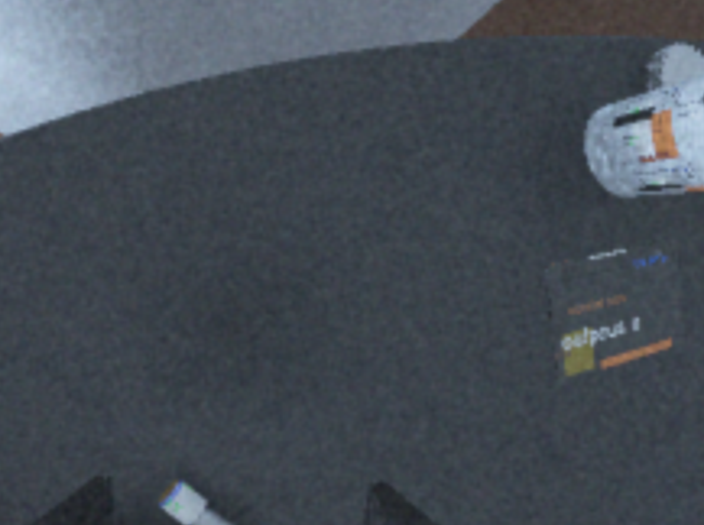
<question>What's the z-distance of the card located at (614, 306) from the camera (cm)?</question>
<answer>25.4</answer>
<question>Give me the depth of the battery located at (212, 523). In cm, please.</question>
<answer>20.6</answer>
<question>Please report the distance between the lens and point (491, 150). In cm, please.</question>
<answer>23.9</answer>
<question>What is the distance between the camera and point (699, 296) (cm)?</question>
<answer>26.7</answer>
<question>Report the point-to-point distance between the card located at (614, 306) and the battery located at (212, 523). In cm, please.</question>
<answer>21.2</answer>
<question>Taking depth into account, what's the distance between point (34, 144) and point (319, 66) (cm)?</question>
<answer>12.2</answer>
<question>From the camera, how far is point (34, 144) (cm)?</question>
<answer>20.0</answer>
